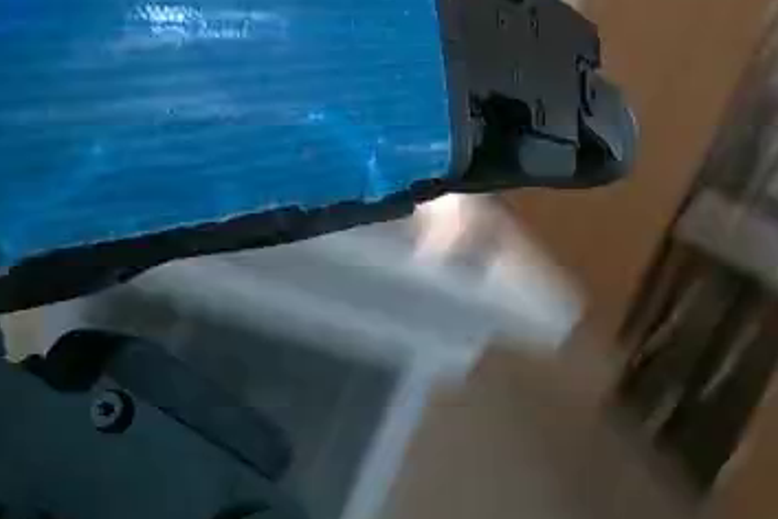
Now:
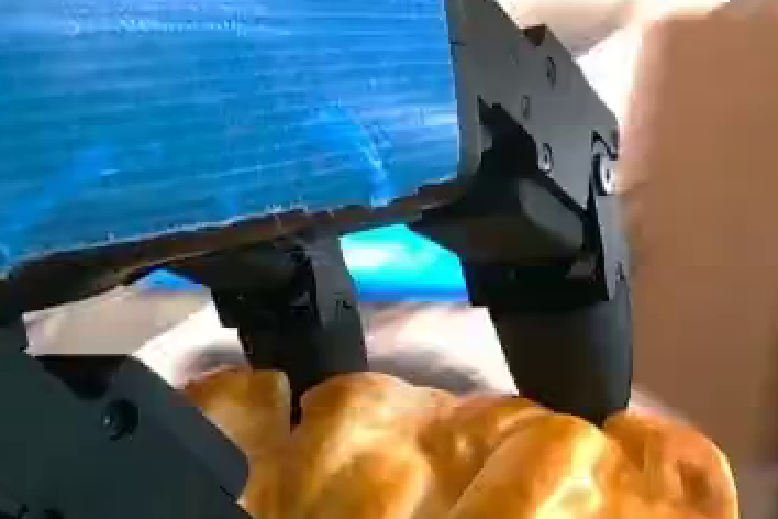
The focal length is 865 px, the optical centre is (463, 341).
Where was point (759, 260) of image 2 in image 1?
[668, 150]
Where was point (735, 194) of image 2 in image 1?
[664, 79]
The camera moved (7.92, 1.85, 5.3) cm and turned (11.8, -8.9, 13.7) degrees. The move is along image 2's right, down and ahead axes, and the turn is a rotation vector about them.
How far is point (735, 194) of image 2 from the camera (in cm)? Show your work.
Match in image 1: (664, 79)
Lens distortion: small
Without the rotation = (664, 79) rotated by (-11.8, 8.9, -13.7) degrees = (750, 201)
Shift in x = 750 − 735 = 15 px
Pixels from centre = 750 − 463 = 287 px
Depth = (focal length × move right − pixels from centre × move ahead) / shift = (865 × 7.92 − 287 × 5.3) / 15 = (6850.8 − 1521.1) / 15 = 5329.7 / 15 = 355.3 cm
